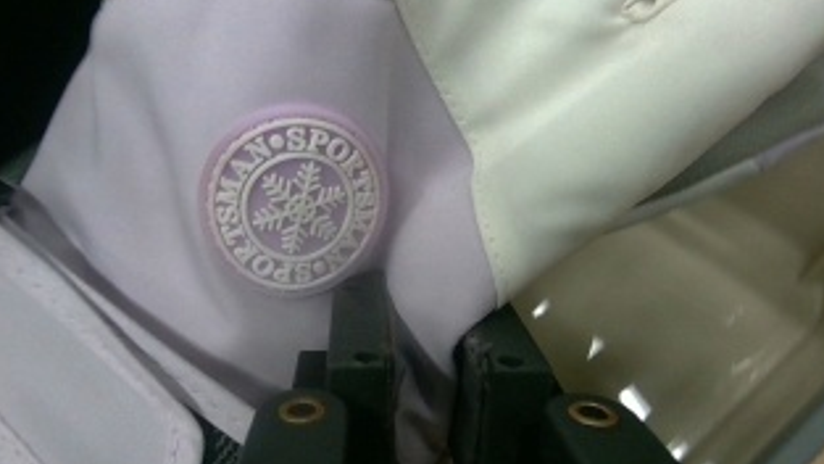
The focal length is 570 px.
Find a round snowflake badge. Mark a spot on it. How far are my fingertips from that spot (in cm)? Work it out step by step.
Where the fingertips would meet: pixel (402, 330), depth ≈ 11.2 cm
Round snowflake badge: pixel (293, 204), depth ≈ 8.7 cm
Ahead = object depth - fingertip depth = 8.7 - 11.2 = -2.5 cm
Right of the fingertips ≈ -1.8 cm
Down from the fingertips ≈ -2.1 cm
Distance = √(ahead² + right² + down²) = √((-2.5)² + (-1.8)² + (-2.1)²) = 3.7 cm
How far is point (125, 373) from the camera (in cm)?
8.6
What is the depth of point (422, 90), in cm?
8.6
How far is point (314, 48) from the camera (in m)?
0.083
